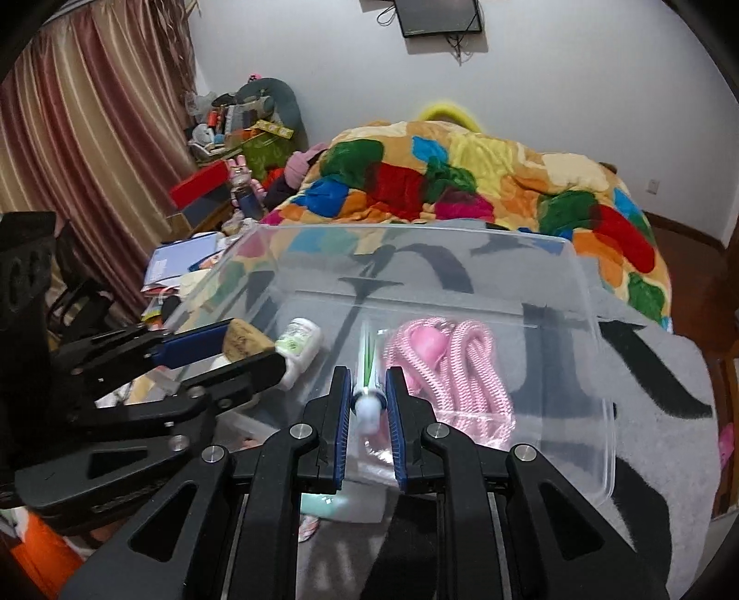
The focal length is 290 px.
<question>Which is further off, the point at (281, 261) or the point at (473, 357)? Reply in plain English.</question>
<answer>As for the point at (281, 261) and the point at (473, 357), the farther away is the point at (281, 261).</answer>
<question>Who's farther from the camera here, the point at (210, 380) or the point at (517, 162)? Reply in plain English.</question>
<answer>Looking at the point at (210, 380) and the point at (517, 162), the one further back is the point at (517, 162).</answer>
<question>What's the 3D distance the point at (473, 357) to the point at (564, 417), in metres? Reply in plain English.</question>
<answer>Taking depth into account, the point at (473, 357) and the point at (564, 417) are 0.078 metres apart.</answer>
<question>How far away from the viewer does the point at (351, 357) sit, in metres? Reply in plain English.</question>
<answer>From the lens, the point at (351, 357) is about 0.213 metres away.</answer>
